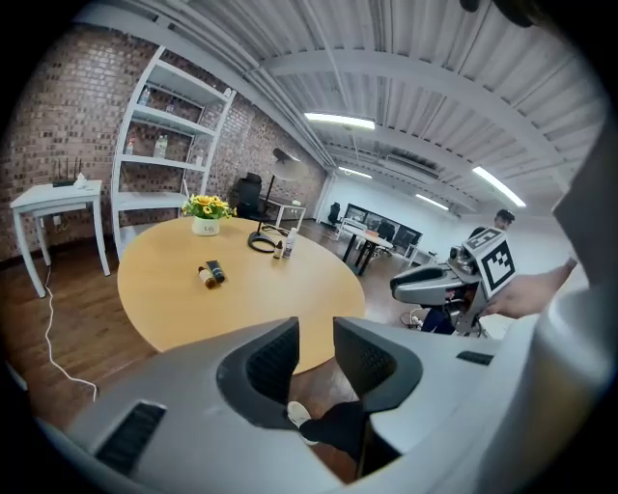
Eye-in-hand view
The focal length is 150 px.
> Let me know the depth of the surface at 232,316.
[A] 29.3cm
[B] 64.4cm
A
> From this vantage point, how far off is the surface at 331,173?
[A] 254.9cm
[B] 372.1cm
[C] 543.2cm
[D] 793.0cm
C
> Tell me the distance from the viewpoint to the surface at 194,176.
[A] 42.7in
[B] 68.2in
B
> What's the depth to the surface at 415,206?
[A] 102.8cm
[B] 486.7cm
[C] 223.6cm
B
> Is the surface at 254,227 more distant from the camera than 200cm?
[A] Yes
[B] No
B
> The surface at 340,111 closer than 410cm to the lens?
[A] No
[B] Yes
B
